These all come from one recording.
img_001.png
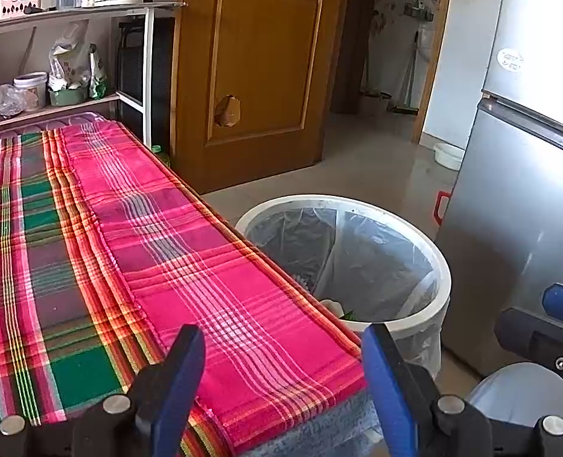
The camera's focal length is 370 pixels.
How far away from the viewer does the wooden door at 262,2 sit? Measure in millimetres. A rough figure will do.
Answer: 1183 mm
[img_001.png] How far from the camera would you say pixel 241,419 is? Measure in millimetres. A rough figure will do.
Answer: 163 mm
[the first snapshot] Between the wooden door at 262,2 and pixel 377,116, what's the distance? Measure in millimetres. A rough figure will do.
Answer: 2132 mm
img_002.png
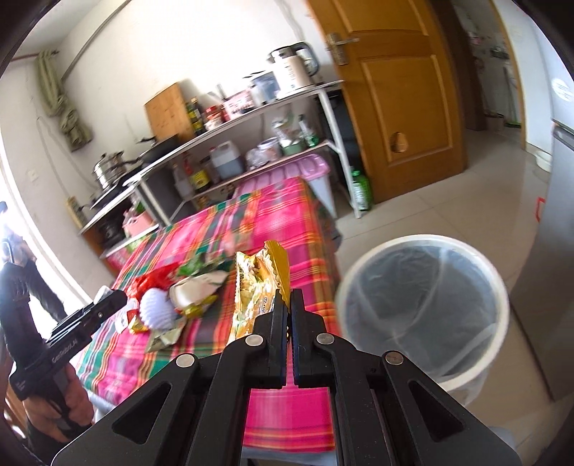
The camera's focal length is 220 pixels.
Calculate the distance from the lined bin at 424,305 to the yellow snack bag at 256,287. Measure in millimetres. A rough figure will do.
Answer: 355 mm
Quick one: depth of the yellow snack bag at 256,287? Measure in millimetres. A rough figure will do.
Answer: 145 mm
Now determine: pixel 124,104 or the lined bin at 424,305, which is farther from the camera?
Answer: pixel 124,104
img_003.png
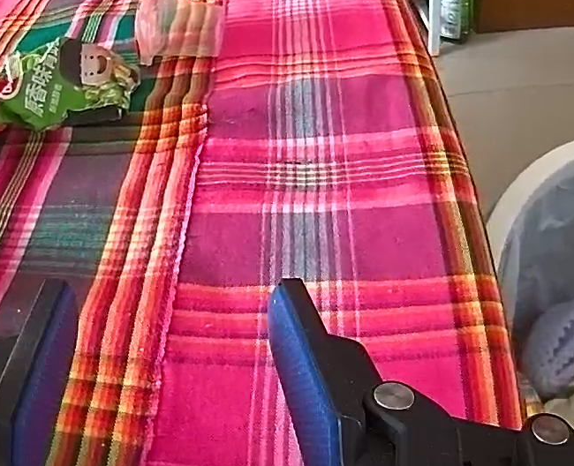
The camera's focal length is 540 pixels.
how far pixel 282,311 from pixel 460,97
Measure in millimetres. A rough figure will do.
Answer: 1012 mm
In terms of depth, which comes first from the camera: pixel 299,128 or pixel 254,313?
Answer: pixel 254,313
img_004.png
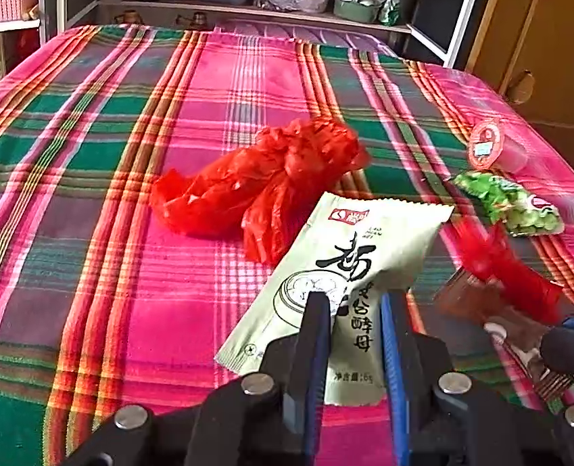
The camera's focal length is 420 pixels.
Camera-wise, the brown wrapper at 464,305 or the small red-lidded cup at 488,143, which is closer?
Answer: the brown wrapper
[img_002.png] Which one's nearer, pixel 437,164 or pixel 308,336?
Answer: pixel 308,336
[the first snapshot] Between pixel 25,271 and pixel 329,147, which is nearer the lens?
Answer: pixel 25,271
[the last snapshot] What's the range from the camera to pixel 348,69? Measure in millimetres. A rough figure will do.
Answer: 450 mm
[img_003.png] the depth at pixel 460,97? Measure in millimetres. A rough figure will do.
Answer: 1023 mm
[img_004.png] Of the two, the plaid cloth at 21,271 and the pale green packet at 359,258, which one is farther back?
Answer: the plaid cloth
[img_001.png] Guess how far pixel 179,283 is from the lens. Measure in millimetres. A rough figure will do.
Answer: 257 mm
